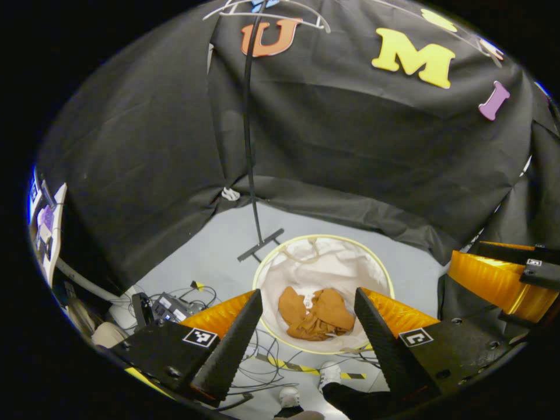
closest between the spot at pixel (276, 216) and the spot at pixel (216, 126):
spot at pixel (216, 126)
the spot at pixel (313, 143) depth (from camera) (millimetres):
833
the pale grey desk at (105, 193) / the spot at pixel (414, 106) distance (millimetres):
Can't see any pale grey desk.
the black stand pole at (249, 151) observed depth (millimetres):
564
